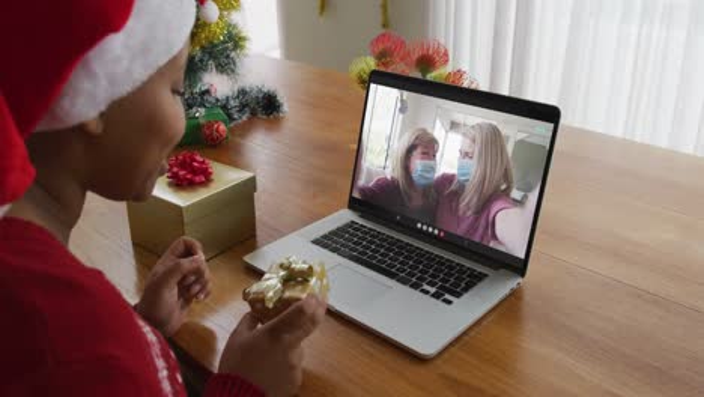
breadth of the laptop:
39cm
the laptop depth estimate:
157cm
length estimate for the gold gift box at (197,212):
19cm
real length of the gold bow on gift at (289,280):
11cm
estimated depth of the gold bow on gift at (289,280):
139cm
